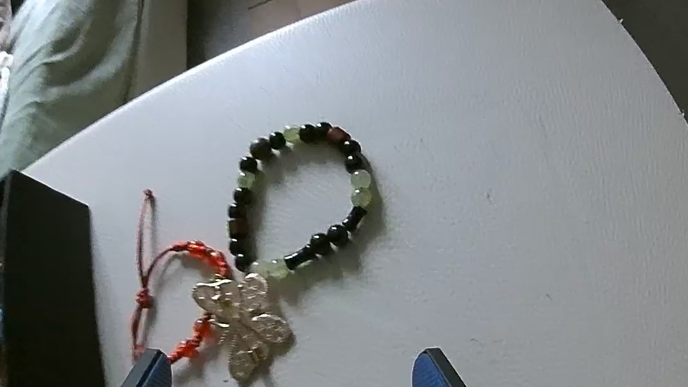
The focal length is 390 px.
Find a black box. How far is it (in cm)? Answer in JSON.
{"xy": [25, 224], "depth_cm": 16.0}
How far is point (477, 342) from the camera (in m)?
0.117
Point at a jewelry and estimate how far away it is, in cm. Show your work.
Pixel: (262, 149)
Opposite edges: (228, 226), (364, 168)
Span in pixels = √((364 − 228)² + (226 − 168)²) = 148 px
Actual span ≈ 5.9 cm
Depth = focal length × actual span / span in pixels = 390 × 5.9 / 148 = 15.5 cm
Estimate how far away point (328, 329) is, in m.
0.139
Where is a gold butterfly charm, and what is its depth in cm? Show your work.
Pixel: (237, 304)
Opposite edges: (225, 278), (266, 363)
Span in pixels = √((266 − 225)² + (363 − 278)²) = 94 px
Actual span ≈ 3.7 cm
Depth = focal length × actual span / span in pixels = 390 × 3.7 / 94 = 15.4 cm
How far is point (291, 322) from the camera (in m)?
0.145
